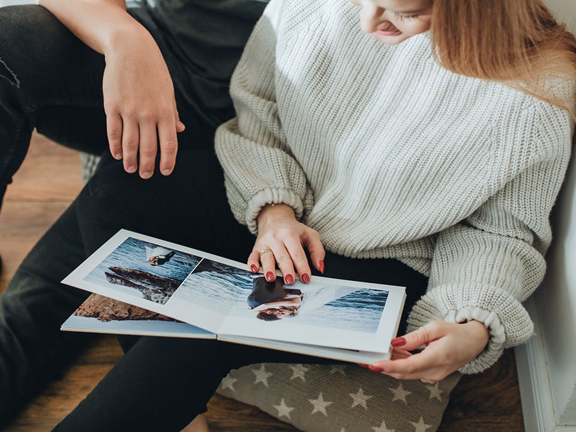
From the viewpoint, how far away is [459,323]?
726 millimetres

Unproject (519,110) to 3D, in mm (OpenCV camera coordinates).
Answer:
(291, -133, 742)

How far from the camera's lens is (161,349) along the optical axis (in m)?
0.75

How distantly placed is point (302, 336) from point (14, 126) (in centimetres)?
57

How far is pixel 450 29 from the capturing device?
23.8 inches

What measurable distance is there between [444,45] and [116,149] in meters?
0.46

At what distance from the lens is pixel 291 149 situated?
941 millimetres

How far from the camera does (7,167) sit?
94 cm

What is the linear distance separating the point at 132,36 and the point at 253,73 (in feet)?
0.69

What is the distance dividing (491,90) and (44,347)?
31.2 inches

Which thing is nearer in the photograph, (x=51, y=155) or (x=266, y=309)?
(x=266, y=309)

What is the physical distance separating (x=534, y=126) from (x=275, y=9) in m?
0.44

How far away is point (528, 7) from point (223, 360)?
0.56 m

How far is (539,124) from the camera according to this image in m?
0.73

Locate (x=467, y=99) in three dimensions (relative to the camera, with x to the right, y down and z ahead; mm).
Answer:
(237, -154, 779)

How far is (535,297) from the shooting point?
1012 mm

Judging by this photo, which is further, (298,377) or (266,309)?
(298,377)

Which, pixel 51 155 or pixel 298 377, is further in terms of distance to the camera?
pixel 51 155

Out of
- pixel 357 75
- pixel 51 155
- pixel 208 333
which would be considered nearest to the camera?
pixel 208 333

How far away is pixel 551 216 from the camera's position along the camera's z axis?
0.90 meters

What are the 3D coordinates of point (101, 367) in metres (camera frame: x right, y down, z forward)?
(-0.33, 0.27, 1.03)

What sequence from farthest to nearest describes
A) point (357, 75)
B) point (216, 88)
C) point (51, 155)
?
point (51, 155) > point (216, 88) > point (357, 75)

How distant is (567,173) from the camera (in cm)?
84
